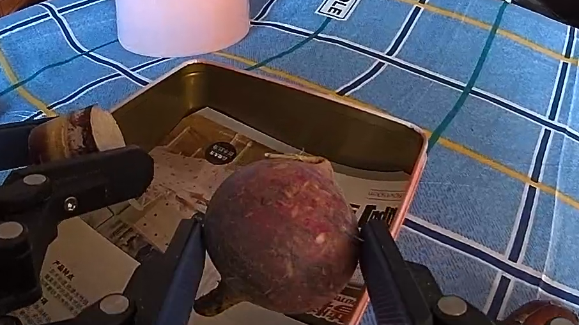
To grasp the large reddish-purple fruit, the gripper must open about 0.044 m.
